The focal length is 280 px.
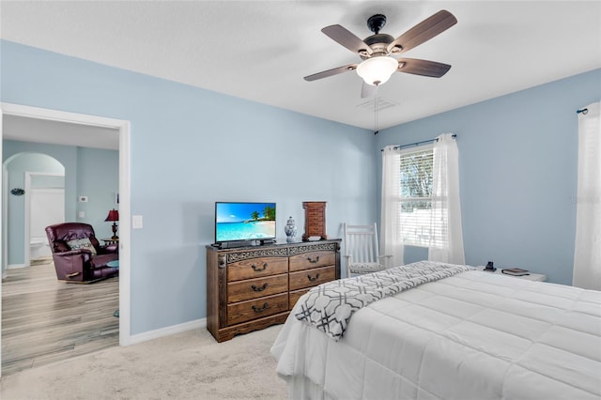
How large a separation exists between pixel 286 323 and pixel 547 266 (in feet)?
9.77

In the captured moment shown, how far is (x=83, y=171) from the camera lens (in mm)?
6344

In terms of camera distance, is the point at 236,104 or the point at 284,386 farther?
the point at 236,104

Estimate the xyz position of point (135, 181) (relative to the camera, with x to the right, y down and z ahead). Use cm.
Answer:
(-164, -18, 280)

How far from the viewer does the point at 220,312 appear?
277 cm

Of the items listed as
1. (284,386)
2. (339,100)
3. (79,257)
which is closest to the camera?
(284,386)

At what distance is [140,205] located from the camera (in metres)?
2.82

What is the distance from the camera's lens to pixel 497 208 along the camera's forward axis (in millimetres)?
3467

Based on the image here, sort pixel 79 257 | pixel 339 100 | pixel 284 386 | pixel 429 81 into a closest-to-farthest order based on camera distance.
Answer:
pixel 284 386, pixel 429 81, pixel 339 100, pixel 79 257

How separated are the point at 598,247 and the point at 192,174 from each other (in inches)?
161

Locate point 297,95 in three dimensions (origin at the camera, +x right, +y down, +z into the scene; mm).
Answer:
(-39, -1254, 3381)

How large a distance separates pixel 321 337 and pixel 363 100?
2.88 metres

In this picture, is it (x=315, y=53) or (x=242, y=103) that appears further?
(x=242, y=103)

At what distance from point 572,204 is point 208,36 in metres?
3.82

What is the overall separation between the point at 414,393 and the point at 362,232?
3.22m

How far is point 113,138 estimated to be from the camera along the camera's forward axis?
18.4 feet

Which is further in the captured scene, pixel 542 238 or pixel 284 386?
pixel 542 238

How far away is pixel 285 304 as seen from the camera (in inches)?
126

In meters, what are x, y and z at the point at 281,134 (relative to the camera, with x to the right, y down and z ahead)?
(-0.26, -0.89, 3.83)

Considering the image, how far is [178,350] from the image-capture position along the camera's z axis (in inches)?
102

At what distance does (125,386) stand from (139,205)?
155 centimetres

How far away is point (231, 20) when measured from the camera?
6.63ft

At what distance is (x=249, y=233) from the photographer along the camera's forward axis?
10.4ft
